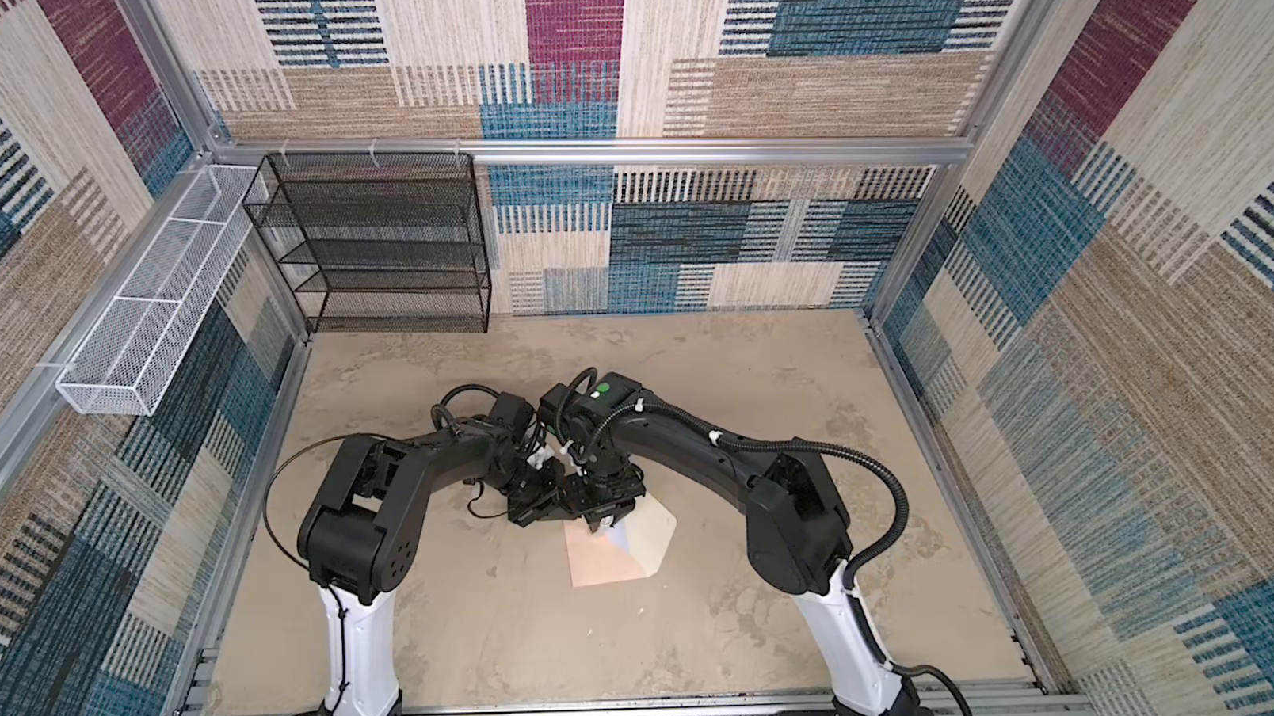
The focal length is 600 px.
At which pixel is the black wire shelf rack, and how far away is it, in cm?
(364, 241), 111.4 cm
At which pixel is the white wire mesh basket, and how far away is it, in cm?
(193, 243), 87.4 cm
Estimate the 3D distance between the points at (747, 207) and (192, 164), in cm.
91.0
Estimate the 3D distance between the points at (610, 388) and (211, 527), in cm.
70.3
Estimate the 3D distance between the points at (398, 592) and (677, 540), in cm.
42.4
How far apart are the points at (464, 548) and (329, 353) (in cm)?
50.5
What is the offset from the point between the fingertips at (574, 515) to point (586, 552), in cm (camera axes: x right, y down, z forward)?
1.8, 4.9, -3.2
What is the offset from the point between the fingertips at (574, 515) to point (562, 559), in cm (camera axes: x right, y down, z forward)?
-1.8, 6.0, -3.4
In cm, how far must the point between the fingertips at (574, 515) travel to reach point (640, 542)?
11.0
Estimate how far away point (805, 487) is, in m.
0.600
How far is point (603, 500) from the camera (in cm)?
79.7
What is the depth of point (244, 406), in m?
1.058
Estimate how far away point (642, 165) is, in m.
1.011
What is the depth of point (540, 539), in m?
0.936
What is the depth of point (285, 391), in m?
1.184
